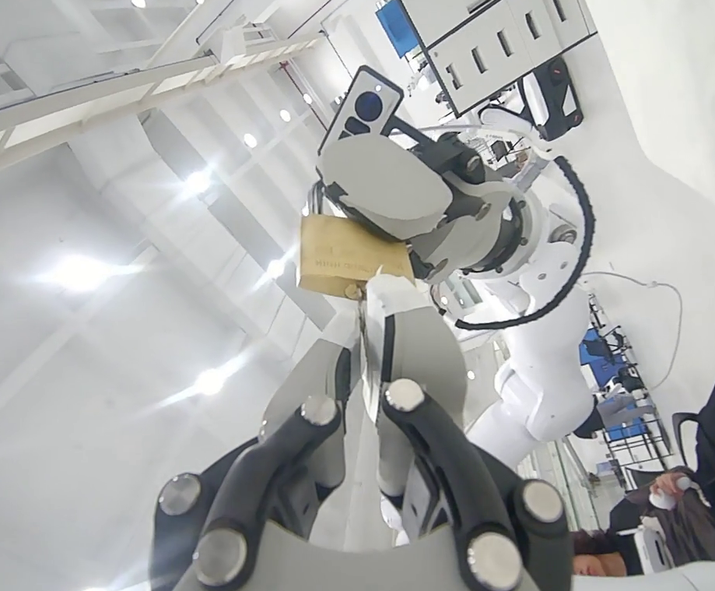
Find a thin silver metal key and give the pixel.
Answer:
(358,312)

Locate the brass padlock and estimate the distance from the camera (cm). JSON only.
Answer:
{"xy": [343, 262], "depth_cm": 14.1}

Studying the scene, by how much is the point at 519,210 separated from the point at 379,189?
0.504 feet

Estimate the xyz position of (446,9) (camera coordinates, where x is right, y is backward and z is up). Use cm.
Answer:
(48.9, -196.0, 150.3)

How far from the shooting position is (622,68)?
436 millimetres

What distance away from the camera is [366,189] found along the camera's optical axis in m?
0.150

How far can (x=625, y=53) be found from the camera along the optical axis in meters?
0.406

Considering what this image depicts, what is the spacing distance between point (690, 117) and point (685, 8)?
115 millimetres

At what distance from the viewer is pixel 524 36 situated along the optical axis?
77.12 inches

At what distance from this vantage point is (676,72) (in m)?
0.328

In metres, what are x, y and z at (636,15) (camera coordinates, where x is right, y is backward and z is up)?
(0.266, -0.342, 0.265)

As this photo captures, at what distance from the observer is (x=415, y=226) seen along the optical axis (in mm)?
150

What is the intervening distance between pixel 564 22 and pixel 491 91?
0.454 metres

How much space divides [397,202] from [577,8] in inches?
97.95

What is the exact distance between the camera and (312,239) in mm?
144

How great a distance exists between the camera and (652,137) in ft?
1.487
